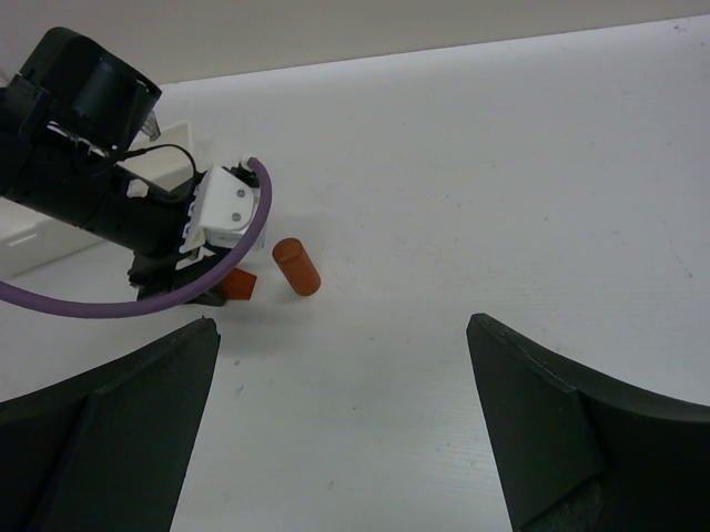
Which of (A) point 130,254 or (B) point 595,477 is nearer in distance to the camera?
(B) point 595,477

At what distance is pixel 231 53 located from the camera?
673 mm

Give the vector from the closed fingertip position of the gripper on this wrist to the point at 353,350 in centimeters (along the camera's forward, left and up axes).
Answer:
(23.9, -0.2, -5.3)

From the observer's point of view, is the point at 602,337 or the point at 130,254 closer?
the point at 602,337

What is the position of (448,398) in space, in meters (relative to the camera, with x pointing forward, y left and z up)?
(0.347, -0.073, -0.103)

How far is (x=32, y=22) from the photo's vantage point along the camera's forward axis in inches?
27.14

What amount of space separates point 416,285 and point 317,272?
102mm

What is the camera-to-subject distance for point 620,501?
0.065 meters

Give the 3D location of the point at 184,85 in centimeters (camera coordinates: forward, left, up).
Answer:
(72.4, 28.7, 30.5)

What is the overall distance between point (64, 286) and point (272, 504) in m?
0.378

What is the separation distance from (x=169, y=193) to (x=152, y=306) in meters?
0.108

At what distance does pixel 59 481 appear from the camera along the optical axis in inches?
2.80

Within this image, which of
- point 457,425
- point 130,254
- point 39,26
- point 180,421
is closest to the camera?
point 180,421

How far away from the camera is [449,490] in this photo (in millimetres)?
310

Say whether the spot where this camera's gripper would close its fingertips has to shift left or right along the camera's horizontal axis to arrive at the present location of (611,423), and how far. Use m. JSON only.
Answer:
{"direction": "right", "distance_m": 0.043}

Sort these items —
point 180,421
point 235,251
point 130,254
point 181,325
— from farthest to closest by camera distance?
1. point 130,254
2. point 181,325
3. point 235,251
4. point 180,421

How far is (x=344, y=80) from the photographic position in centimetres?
62.5

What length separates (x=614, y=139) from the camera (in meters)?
0.454

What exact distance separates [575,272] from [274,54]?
53.5 cm

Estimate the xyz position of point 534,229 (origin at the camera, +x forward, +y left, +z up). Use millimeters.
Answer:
(416, -169, 37)

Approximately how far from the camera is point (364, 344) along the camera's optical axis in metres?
0.390

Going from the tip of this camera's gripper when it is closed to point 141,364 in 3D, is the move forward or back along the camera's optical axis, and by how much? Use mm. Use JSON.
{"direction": "back", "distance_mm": 49}

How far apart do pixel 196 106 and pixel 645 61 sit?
0.610 metres

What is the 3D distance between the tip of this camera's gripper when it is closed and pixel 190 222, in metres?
0.224

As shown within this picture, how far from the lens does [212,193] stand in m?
0.312

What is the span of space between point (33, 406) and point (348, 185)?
448mm

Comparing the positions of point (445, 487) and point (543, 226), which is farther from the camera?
point (543, 226)
